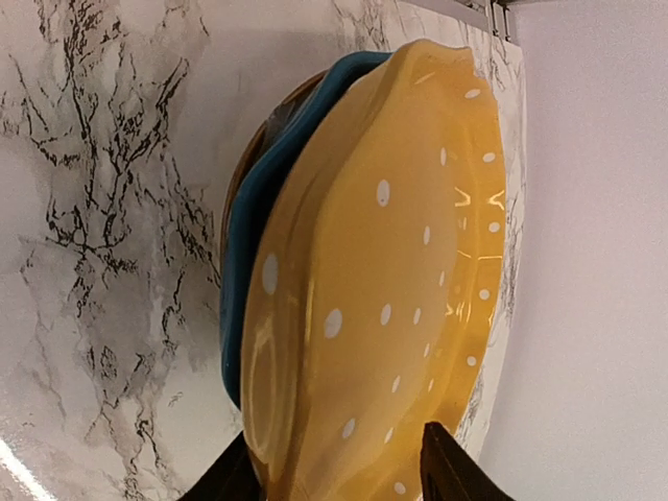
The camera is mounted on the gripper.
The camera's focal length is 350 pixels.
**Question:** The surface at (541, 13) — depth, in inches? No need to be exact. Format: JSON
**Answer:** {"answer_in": 10}

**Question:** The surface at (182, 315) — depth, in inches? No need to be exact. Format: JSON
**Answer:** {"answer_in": 5}

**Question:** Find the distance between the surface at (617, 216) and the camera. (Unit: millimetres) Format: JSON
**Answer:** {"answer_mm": 279}

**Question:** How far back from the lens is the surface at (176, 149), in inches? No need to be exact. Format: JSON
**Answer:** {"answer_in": 4}

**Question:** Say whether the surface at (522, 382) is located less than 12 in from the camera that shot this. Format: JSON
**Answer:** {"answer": false}

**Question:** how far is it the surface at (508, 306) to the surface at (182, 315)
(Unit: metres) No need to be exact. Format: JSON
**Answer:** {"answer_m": 0.35}

